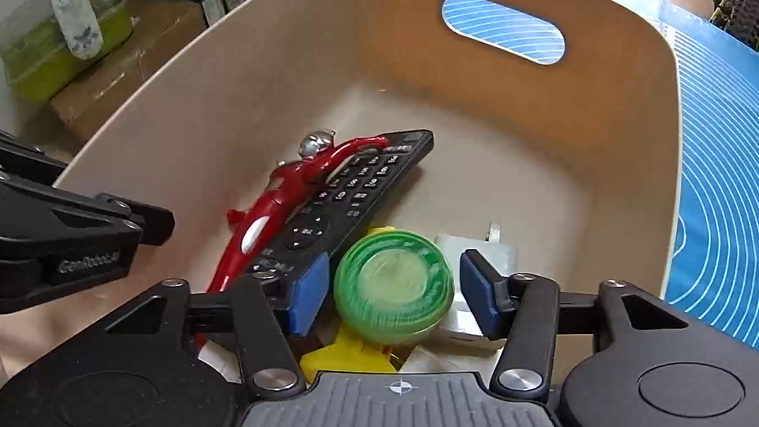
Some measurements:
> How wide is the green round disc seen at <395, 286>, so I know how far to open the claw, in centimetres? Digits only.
5
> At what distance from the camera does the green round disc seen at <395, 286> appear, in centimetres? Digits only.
16
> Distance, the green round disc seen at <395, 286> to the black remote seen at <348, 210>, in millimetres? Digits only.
51
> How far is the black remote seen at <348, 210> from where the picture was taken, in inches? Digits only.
8
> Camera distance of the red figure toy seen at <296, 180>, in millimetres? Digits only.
219
